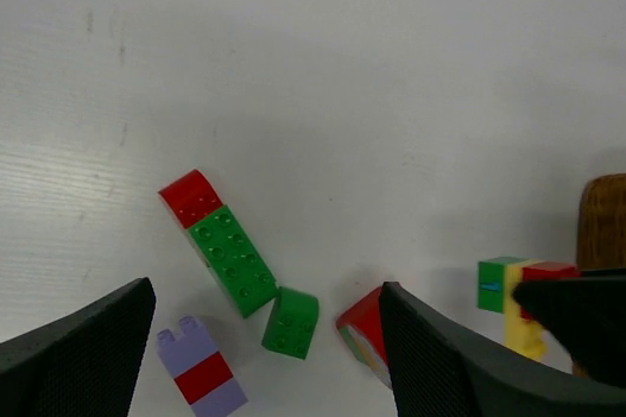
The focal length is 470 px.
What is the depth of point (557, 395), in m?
0.062
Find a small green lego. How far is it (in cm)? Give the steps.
Position in the image: (491, 299)
Endpoints: (499, 313), (502, 257)
Size in the image = √((502 - 499)² + (313 - 257)²) = 56 px
True size ≈ 3.5 cm
Depth = focal length × true size / size in the image = 470 × 3.5 / 56 = 29.4 cm
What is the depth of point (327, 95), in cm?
37.2
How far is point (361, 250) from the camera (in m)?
0.381
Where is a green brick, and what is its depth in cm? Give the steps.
Position in the image: (219, 235)
Endpoints: (216, 274), (254, 248)
Size in the image = √((254 - 216)² + (274 - 248)²) = 46 px
True size ≈ 3.1 cm
Depth = focal length × true size / size in the image = 470 × 3.1 / 46 = 31.7 cm
